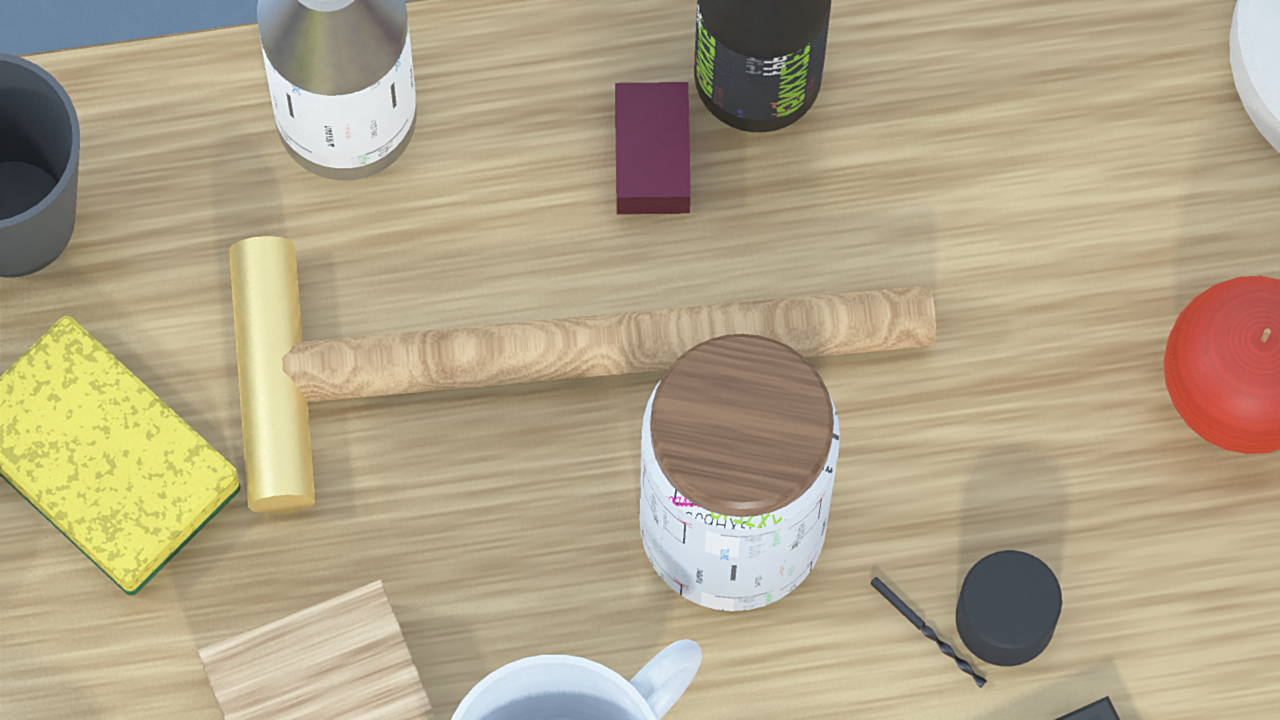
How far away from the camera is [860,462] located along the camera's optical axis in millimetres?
1973

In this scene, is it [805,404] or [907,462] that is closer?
[805,404]

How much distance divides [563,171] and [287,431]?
6.52 inches

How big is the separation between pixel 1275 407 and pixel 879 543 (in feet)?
0.56

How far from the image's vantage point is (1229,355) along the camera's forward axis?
75.62 inches

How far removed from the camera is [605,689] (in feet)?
6.13

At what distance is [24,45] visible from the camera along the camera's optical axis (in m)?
2.68

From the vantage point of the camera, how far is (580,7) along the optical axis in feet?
6.67

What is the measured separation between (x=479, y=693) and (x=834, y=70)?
1.104ft

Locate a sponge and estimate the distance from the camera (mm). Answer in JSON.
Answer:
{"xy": [106, 457], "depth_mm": 1946}

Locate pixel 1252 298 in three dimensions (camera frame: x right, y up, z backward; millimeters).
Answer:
(244, 24, -1930)

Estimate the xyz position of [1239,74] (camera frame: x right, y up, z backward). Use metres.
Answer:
(0.248, 0.118, -2.008)

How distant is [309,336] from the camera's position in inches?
78.26

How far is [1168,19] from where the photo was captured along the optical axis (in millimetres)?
2034

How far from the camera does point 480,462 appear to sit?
1972 millimetres

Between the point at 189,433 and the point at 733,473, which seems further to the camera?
the point at 189,433

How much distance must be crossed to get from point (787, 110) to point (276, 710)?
32.9cm

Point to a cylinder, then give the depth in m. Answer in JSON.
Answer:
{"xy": [1008, 608], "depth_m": 1.922}
